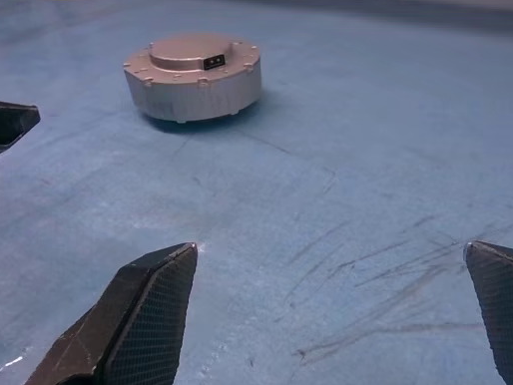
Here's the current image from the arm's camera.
the round silver metal motor housing depth = 26.1 centimeters.
width across the round silver metal motor housing = 9.2 centimeters.
